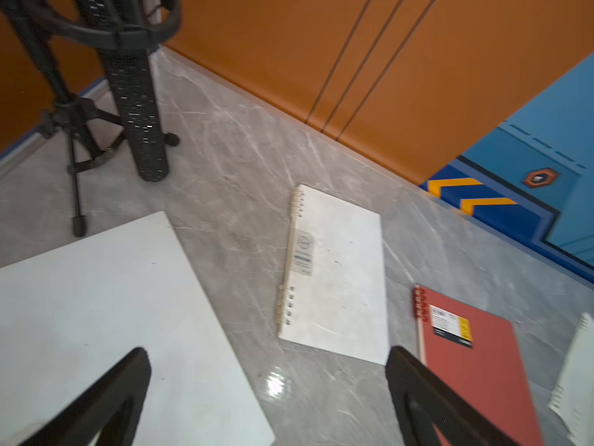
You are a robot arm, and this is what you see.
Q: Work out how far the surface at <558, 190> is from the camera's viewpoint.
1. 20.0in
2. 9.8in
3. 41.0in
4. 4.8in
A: 1.
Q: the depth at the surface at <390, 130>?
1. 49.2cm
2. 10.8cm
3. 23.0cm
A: 1.
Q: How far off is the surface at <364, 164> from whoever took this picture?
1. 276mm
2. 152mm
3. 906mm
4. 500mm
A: 4.
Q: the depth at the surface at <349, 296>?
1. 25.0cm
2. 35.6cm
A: 2.
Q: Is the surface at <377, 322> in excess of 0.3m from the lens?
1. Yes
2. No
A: 1.
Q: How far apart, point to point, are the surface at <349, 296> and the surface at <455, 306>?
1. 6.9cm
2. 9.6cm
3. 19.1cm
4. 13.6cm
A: 3.
